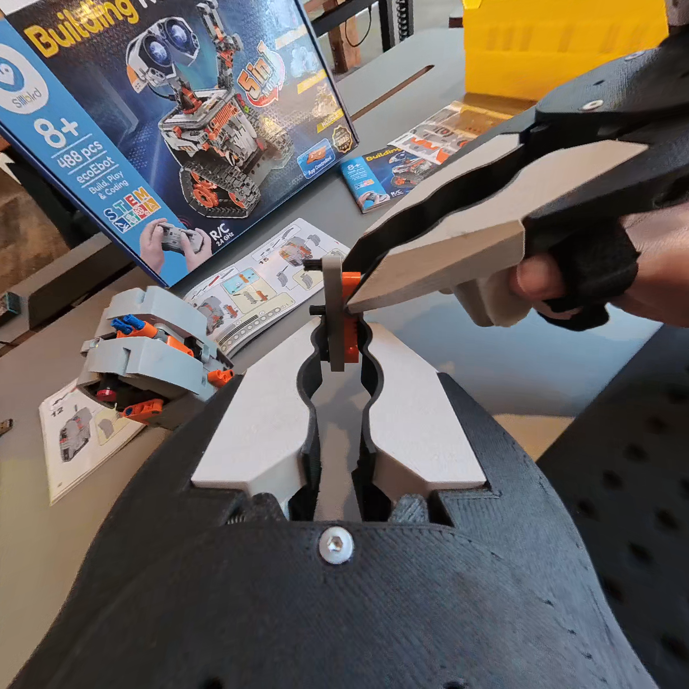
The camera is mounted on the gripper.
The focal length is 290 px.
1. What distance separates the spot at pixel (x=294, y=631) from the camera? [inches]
1.6 in
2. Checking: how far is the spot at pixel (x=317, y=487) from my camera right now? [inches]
8.1 in
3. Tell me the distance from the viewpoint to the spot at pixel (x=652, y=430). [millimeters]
159 mm
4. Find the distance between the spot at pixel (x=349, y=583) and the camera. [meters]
0.046 m
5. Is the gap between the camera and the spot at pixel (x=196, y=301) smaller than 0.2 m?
No
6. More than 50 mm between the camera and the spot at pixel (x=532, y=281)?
Yes
